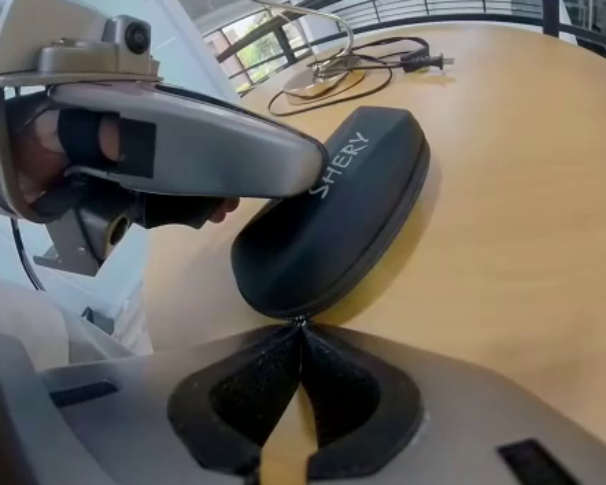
I need the actual distance from the spot at column 252, row 77 to the spot at column 272, row 47, not the on-screen one. Measure in cm.
Answer: 78.3cm.
i need the depth for the spot at column 284, row 273
Measure in cm.
Answer: 9.0cm.
The spot at column 252, row 77 is how far from the camera? Measure in cm.
Answer: 335.6cm.
Need to know if the spot at column 449, row 106 is further from the camera than the spot at column 320, row 66.
Answer: No.
What's the 3D distance the spot at column 191, row 58 to the spot at column 359, row 47? Measure in cm.
Answer: 167.9cm.
Can you tell how far the spot at column 359, row 47 is from the camera? Measure in cm.
Answer: 28.8cm.
